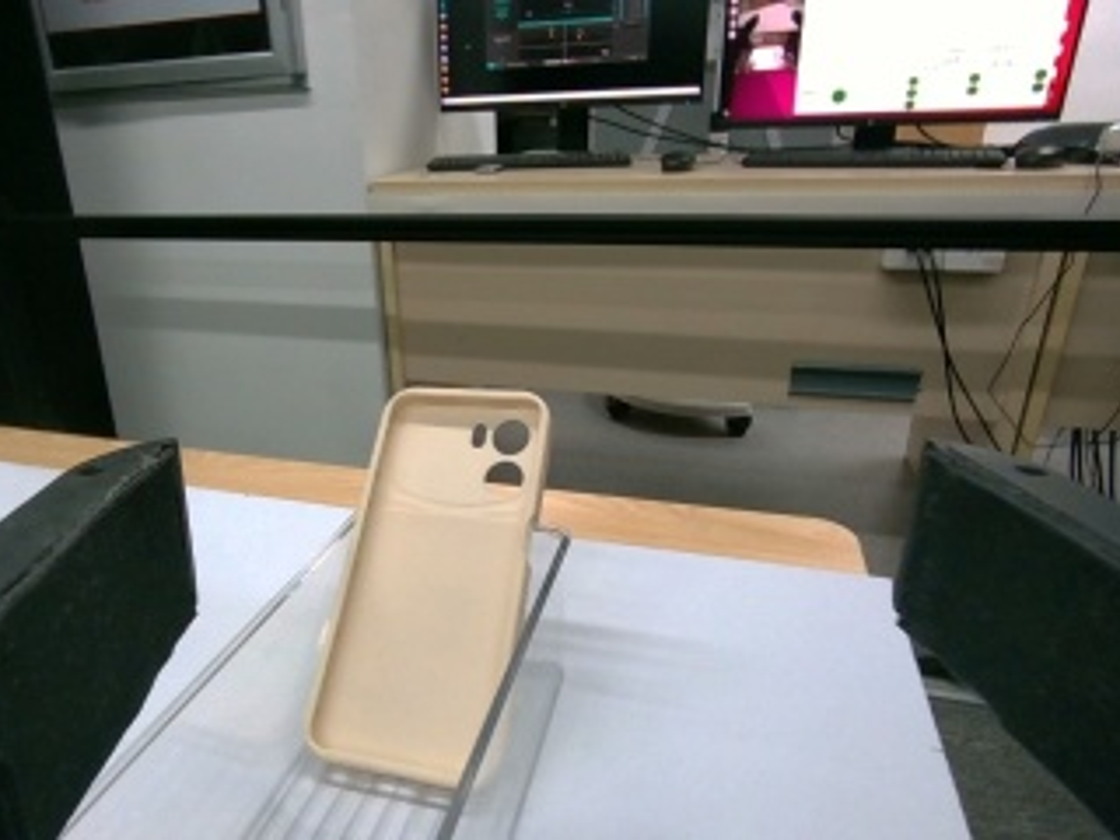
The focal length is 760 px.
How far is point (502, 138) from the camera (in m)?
2.172
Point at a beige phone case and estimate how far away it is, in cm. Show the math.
Location: (428, 621)
Opposite edges: (386, 772), (486, 393)
Size in pixels = √((486 − 386)² + (772 − 393)²) = 392 px
Physical size ≈ 16.7 cm
Distance from the camera = focal length × physical size ÷ size in pixels = 760 × 16.7 ÷ 392 = 32.4 cm
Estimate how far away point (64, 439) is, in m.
0.680
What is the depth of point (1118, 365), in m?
1.202
